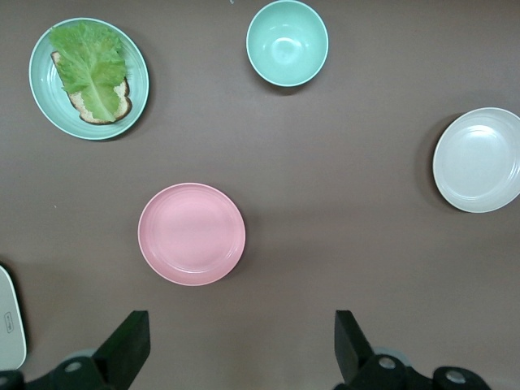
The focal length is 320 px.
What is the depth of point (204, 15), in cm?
54.7
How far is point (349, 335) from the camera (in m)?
0.124
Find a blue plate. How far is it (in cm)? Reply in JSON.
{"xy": [51, 97], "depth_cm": 55.0}
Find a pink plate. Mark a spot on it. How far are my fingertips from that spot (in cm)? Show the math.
Where the fingertips would meet: pixel (242, 317), depth: about 16.4 cm
Pink plate: pixel (192, 229), depth: about 60.3 cm
Forward = object depth - fingertip depth = 60.3 - 16.4 = 43.9 cm
Right of the fingertips: about -12.4 cm
Down from the fingertips: about -0.3 cm
Total distance = sqrt(forward^2 + right^2 + down^2) = sqrt(43.9^2 + (-12.4)^2 + (-0.3)^2) = 45.6 cm
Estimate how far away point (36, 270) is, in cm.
60.5
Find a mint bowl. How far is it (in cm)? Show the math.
Location: (288, 36)
Opposite edges: (246, 43), (327, 43)
Size in the image = 327 - 246 = 81 px
Physical size: about 13.8 cm
Depth = focal length * physical size / size in the image = 320 * 13.8 / 81 = 54.5 cm
